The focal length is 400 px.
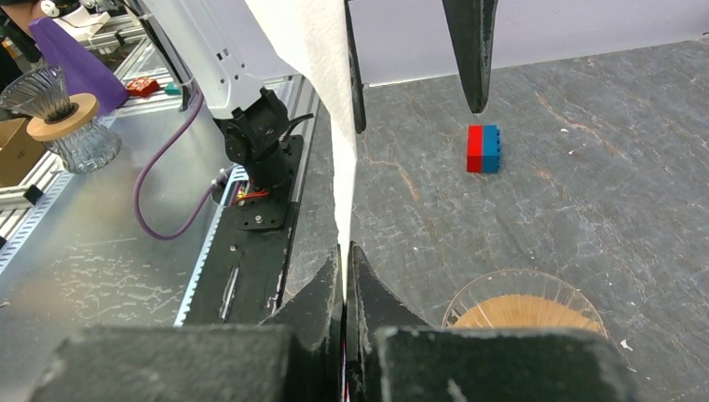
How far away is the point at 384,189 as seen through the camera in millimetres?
570

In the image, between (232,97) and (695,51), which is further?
(695,51)

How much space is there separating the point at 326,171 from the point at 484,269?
11.05 inches

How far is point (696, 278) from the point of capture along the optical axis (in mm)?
401

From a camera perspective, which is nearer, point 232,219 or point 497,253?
point 497,253

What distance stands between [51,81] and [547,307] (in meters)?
0.775

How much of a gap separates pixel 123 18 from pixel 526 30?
1178mm

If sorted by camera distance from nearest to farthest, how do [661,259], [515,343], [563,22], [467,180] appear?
1. [515,343]
2. [661,259]
3. [467,180]
4. [563,22]

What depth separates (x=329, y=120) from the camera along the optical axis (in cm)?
71.0

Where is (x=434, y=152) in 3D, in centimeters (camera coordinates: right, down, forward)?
(11.9, -7.2, 60.0)

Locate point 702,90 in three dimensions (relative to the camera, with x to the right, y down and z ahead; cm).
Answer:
(49.6, -15.6, 57.6)

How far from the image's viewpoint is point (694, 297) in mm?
389

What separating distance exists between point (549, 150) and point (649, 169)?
117 millimetres

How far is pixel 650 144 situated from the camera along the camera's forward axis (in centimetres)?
52.9

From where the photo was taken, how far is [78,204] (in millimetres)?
686

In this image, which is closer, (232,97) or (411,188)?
(232,97)

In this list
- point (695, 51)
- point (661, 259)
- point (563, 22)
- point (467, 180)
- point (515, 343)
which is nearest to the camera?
point (515, 343)

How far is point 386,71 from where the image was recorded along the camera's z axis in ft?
2.675

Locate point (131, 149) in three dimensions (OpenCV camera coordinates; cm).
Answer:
(-43.0, -9.9, 77.1)

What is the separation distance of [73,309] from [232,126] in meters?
0.330

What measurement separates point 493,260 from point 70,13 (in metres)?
1.335

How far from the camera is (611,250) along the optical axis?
1.441ft

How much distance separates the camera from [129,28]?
3.895 feet
